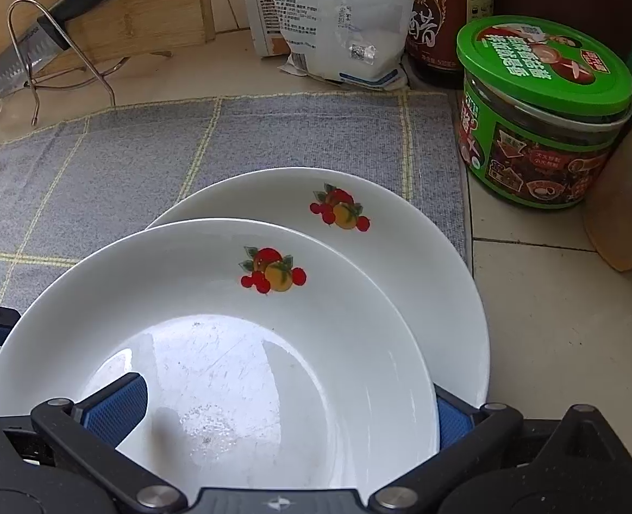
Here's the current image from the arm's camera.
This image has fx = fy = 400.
Not the pixel distance, the real one: how far is point (395, 165) from point (571, 135)? In metres, please. Digits only.
Answer:
0.11
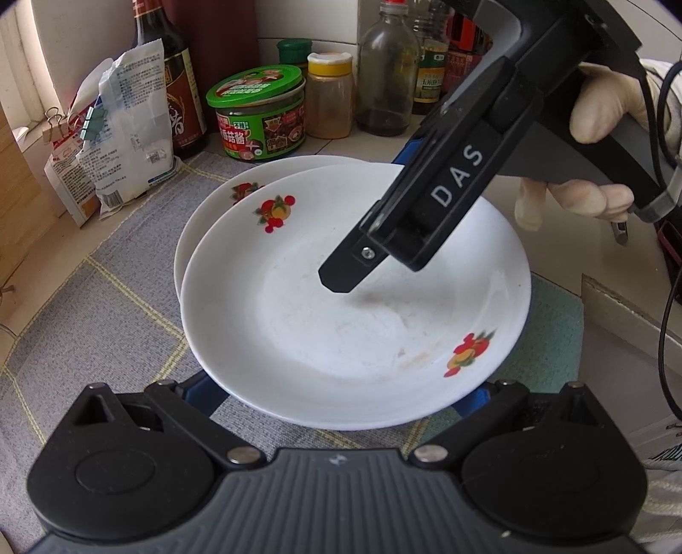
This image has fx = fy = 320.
Not the pixel distance, the real one: how far is point (291, 212) from point (448, 196)? In metres, please. Digits only.
Answer:
0.13
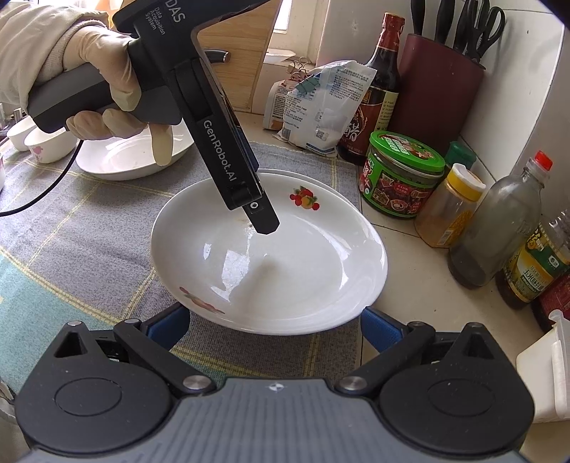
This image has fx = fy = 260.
Not the pixel distance, the real one: how far is point (201, 279) from point (133, 235)? In metres, please. Digits only.
Answer:
0.11
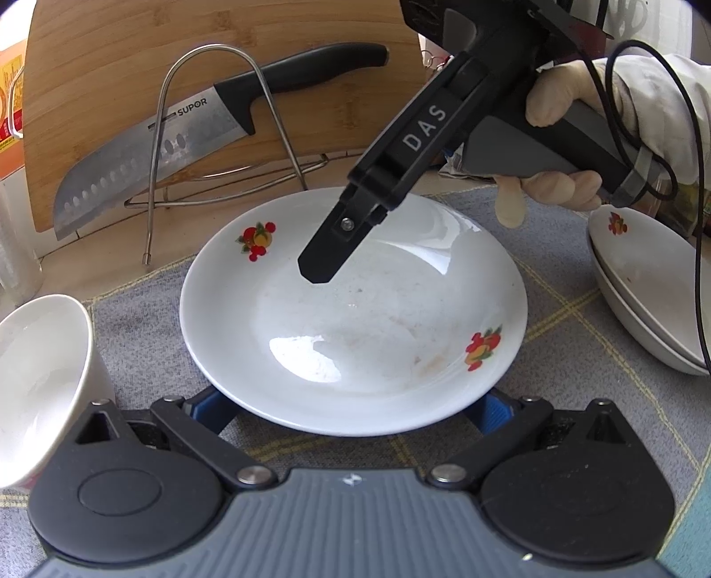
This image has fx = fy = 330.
Not the pixel distance, the real one: how far is point (481, 429) from point (299, 150)? In metres, please. Digits only.
Answer:
0.22
